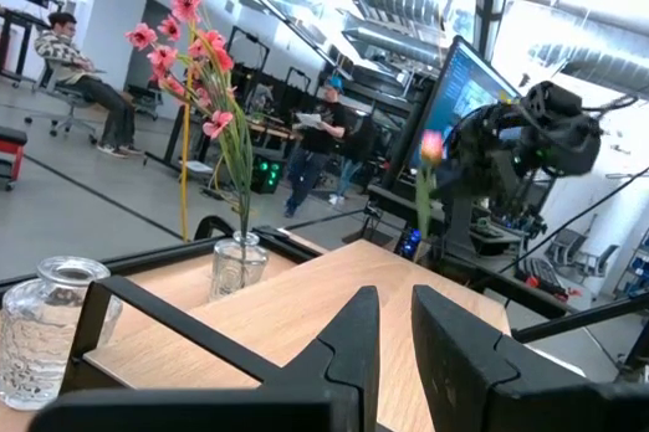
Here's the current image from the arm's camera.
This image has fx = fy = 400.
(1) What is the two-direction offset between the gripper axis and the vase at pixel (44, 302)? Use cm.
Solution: Adjust 22.4 cm to the left and 8.6 cm down.
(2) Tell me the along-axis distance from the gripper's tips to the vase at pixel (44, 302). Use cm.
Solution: Estimated 14.1 cm.
